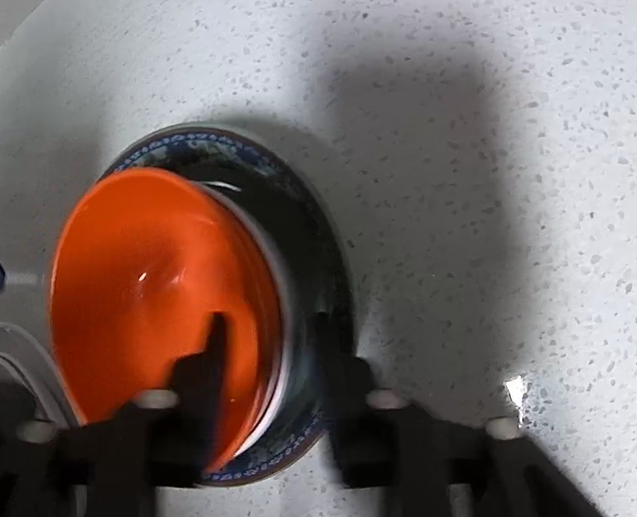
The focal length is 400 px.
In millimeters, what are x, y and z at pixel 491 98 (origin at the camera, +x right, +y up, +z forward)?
(79, 68, 154)

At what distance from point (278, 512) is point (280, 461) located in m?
0.086

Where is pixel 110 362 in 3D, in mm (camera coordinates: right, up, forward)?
(-88, -47, 151)

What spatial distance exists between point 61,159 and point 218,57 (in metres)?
0.155

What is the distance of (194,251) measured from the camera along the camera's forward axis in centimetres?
15.5

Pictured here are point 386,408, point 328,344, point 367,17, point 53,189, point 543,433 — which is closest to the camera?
point 386,408

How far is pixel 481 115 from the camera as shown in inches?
6.14

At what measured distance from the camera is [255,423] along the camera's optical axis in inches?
4.49

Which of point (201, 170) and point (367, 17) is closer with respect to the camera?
point (201, 170)

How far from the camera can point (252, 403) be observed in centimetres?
11.0

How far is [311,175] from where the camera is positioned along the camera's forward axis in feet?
0.603

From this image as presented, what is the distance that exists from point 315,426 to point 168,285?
8.4 centimetres

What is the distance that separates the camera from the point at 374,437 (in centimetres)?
7.4

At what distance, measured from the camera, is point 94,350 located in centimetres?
14.8

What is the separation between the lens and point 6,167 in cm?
28.8

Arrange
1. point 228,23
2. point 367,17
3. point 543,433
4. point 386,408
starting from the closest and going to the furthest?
point 386,408 → point 543,433 → point 367,17 → point 228,23

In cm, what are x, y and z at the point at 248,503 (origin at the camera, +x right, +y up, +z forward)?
(-3.4, -14.0, 19.2)

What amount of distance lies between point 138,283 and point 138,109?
0.132 meters

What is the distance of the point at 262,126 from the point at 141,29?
13.9 centimetres

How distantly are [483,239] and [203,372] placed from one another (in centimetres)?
12.2

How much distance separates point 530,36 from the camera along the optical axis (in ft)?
0.477

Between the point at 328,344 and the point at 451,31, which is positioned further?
the point at 451,31
